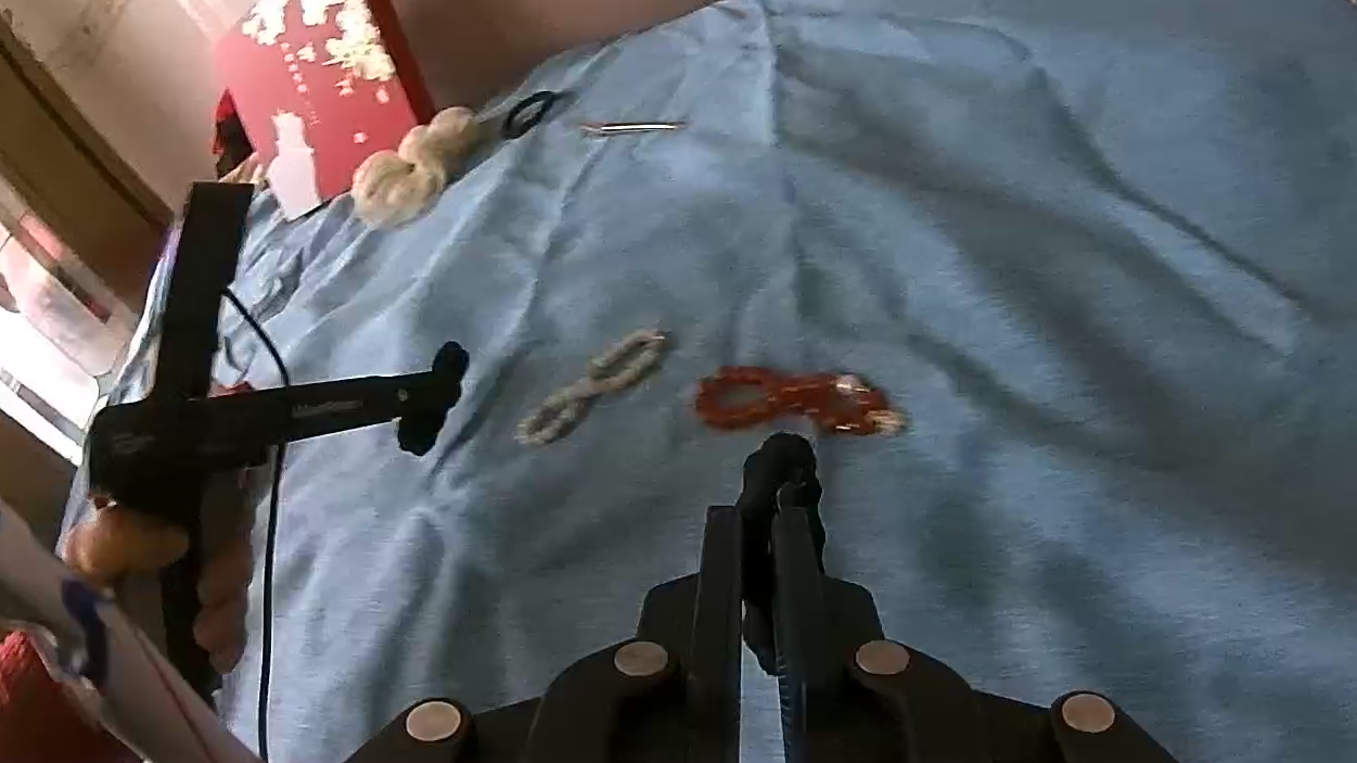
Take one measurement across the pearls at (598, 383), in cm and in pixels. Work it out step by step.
Physical span ≈ 7.8 cm
Endpoints: (521, 439), (665, 336)
Span in the image = sqrt((665 - 521)^2 + (439 - 336)^2) = 177 px
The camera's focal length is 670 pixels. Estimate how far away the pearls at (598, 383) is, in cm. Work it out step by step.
Depth = focal length * physical span / span in the image = 670 * 7.8 / 177 = 29.5 cm
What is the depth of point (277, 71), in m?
0.500
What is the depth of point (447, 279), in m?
0.362
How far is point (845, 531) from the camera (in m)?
0.193
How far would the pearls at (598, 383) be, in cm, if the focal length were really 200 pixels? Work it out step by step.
Depth = focal length * physical span / span in the image = 200 * 7.8 / 177 = 8.8 cm
